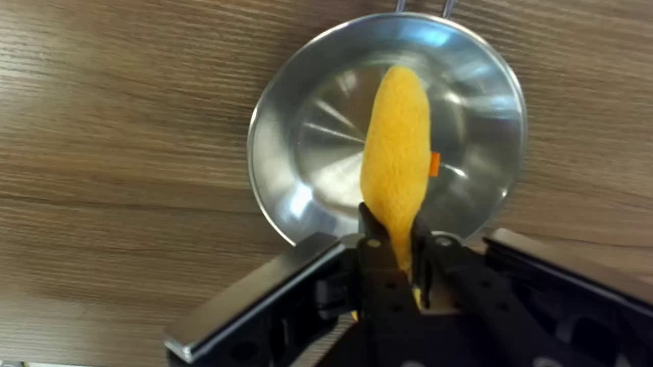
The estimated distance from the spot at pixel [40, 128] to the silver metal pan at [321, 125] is 16 centimeters.
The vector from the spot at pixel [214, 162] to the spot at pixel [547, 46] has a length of 19 centimeters.
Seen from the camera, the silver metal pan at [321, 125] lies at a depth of 21 centimeters.
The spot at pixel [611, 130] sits 22 centimeters from the camera.
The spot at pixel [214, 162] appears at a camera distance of 22 centimeters.
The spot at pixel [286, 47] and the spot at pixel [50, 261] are 22 centimeters apart.
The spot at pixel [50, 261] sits 25 centimeters from the camera.
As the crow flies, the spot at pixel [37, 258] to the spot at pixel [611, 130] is 37 centimeters.
